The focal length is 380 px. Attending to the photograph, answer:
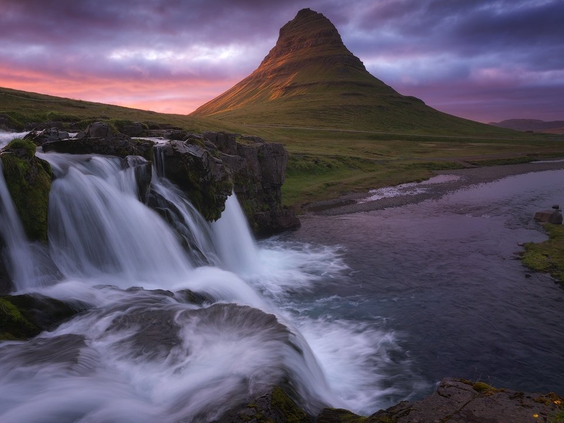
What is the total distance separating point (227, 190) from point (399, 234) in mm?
14447

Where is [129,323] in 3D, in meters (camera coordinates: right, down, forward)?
(-4.49, 3.31, 11.51)

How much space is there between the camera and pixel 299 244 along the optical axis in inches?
1172

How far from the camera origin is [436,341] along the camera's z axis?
1446 centimetres

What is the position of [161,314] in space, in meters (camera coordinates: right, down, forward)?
(-3.74, 3.21, 12.07)

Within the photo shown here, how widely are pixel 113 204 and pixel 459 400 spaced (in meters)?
16.1

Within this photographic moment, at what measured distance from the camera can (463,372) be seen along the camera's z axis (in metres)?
12.4

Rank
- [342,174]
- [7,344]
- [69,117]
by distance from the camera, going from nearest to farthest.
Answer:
[7,344], [69,117], [342,174]

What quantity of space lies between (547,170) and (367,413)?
84.5 meters

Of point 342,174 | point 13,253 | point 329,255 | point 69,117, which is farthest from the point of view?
point 342,174

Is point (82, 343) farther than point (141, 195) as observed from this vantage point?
No

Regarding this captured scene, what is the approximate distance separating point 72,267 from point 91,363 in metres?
6.58

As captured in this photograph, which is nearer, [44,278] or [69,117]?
[44,278]

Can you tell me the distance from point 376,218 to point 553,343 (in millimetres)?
23241

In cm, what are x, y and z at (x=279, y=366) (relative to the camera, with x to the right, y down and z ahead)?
(-5, 370, 912)

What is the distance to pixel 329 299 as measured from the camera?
19.2m

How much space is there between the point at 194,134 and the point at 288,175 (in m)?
29.8

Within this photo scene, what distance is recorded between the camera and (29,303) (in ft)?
38.6

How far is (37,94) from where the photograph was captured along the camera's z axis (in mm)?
72198

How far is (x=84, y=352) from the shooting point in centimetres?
995

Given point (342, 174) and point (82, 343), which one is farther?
point (342, 174)

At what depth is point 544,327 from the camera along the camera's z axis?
15.0 metres

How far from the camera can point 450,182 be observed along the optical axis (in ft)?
197
